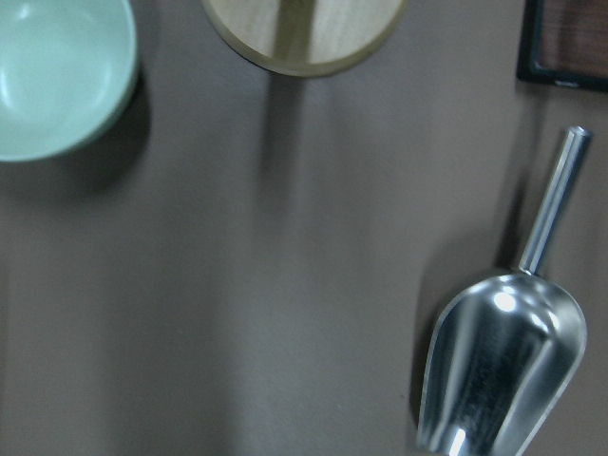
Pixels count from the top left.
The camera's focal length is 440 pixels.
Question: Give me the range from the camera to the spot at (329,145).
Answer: The camera is 12.2in from the spot at (329,145).

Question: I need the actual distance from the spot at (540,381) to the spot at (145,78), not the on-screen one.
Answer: Looks like 13.1in.

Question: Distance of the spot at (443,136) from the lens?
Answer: Estimated at 12.3in.

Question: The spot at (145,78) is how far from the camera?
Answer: 11.9in.

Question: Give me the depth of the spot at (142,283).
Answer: 12.0in.

